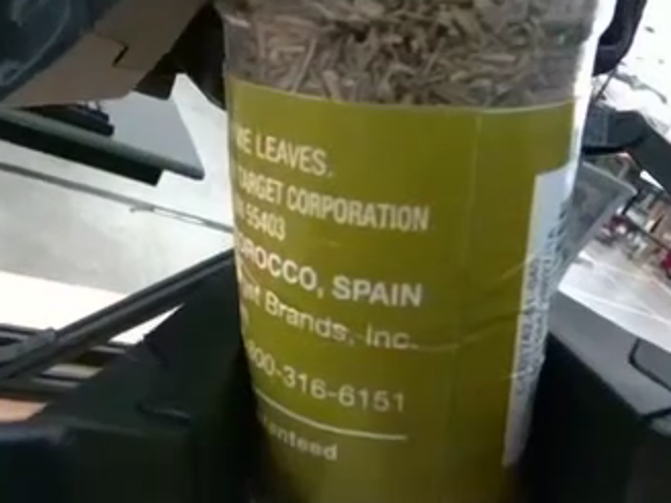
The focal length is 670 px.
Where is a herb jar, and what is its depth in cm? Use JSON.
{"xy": [406, 180], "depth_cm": 6.1}
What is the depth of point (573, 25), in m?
0.06
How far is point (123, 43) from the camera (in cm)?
7.1
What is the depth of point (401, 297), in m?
0.06
